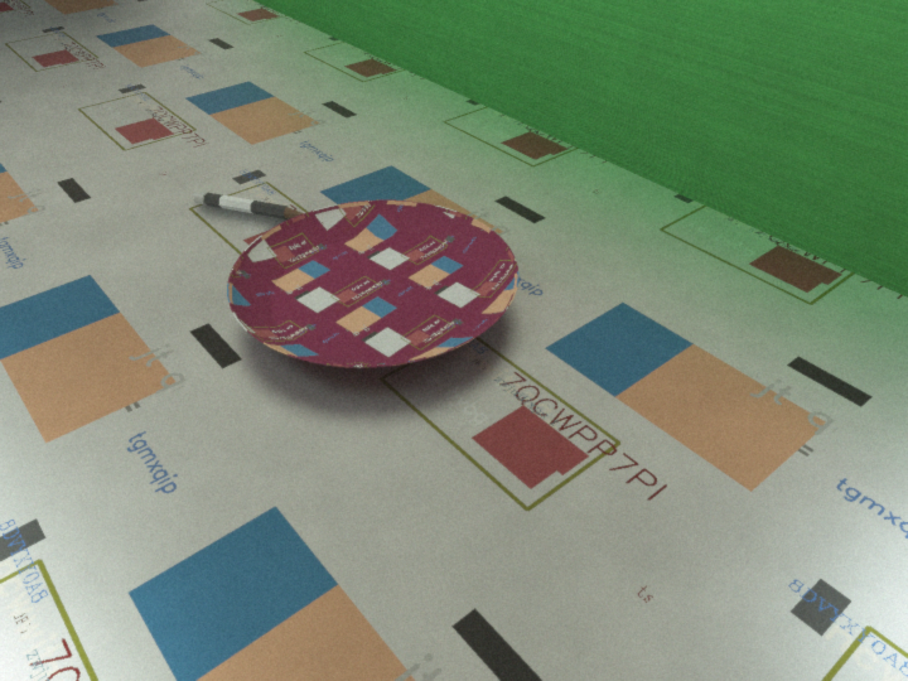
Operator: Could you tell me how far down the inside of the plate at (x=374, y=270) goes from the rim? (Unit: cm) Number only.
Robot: 1.7
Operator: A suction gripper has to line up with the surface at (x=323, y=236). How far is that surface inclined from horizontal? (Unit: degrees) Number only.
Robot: 29
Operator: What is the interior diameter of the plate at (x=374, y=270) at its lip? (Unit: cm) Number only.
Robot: 19.3
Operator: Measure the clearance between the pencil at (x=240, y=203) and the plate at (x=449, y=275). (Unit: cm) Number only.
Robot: 2.6
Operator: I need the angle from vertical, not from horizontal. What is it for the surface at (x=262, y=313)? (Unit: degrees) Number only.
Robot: 62
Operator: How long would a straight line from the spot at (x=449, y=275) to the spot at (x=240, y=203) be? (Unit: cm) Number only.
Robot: 19.7
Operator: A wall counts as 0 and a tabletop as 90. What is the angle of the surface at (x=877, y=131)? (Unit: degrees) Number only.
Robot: 0
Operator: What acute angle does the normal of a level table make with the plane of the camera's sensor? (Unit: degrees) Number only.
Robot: 40
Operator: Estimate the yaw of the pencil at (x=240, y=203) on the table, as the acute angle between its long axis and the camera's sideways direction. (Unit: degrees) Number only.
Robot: 18
